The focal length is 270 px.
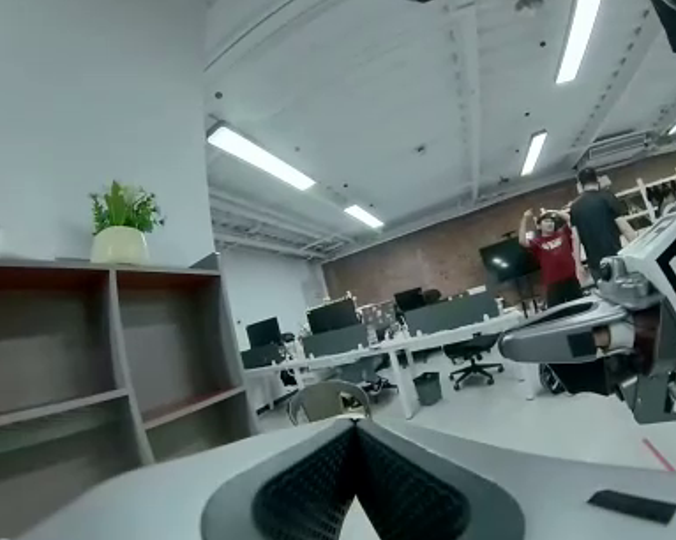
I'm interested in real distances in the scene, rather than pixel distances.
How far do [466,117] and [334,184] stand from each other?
193.3cm

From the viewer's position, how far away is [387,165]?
138.04 inches

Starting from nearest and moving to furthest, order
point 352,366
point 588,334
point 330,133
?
point 588,334
point 330,133
point 352,366

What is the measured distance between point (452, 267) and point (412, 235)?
3.453 feet

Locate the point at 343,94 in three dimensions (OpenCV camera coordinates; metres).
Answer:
(0.022, -1.584, 2.188)

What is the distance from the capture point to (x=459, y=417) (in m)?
2.072

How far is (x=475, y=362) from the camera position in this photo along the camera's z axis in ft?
10.156

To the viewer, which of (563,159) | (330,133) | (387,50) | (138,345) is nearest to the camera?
(138,345)

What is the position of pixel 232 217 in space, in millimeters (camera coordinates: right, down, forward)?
(-1595, -790, 3910)

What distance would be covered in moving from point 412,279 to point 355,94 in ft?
12.313

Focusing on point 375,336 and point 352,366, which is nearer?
point 375,336

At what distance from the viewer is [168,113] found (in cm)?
75.5

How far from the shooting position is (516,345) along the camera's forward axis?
184mm

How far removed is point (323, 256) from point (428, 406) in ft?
12.645

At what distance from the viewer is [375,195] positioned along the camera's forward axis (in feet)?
14.105

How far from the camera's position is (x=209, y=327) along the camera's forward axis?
648 mm

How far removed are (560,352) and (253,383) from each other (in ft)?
14.401

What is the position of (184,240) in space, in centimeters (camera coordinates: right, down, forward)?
(-43.4, -8.6, 71.1)

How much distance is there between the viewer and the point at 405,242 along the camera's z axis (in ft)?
17.585

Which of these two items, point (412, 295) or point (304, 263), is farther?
point (304, 263)

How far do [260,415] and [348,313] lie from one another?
2.482 meters

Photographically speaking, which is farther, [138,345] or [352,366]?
[352,366]

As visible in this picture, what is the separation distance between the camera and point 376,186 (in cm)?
404.8
